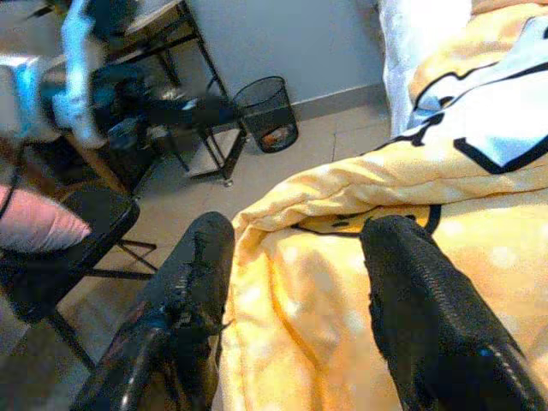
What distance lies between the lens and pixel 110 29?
0.231 meters

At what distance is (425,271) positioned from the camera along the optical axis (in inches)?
2.73

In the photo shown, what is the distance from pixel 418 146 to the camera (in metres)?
0.189

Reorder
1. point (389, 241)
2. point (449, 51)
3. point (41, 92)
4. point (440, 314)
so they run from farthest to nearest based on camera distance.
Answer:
point (449, 51)
point (41, 92)
point (389, 241)
point (440, 314)

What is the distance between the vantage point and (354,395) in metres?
0.162

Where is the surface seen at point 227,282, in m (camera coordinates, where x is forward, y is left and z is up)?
(0.089, 0.012, -0.021)

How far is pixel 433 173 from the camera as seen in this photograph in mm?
178

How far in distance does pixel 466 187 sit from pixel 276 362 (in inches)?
5.25

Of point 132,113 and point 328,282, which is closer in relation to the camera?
point 328,282

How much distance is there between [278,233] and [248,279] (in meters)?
0.034

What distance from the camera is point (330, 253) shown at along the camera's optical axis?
0.194m

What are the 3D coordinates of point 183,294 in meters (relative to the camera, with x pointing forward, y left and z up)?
(0.064, 0.017, -0.017)

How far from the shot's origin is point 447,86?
0.300m

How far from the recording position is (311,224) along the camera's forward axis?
0.218m

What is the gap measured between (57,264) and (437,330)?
970 mm

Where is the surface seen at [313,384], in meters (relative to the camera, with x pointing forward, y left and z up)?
(0.175, -0.021, -0.093)

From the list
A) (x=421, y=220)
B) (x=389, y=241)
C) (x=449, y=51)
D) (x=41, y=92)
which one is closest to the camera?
(x=389, y=241)

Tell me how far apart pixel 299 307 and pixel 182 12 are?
143.1cm

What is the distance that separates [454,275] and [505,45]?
0.331 meters

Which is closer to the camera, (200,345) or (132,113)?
(200,345)

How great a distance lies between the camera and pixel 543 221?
0.512ft

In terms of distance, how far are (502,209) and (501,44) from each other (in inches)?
8.74

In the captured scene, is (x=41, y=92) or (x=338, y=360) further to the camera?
(x=41, y=92)
